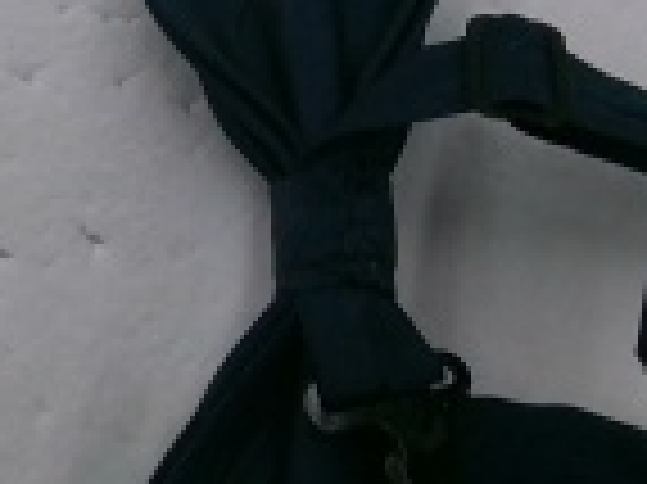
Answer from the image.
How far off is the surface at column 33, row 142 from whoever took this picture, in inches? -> approx. 5.8 in
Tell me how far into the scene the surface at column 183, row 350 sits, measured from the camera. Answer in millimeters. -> approx. 144 mm
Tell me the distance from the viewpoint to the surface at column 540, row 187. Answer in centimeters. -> approx. 15.2 cm
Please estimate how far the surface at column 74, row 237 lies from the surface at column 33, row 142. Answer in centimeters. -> approx. 1.6 cm
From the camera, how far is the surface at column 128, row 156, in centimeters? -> approx. 14.8 cm
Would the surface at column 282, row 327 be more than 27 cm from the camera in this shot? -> no
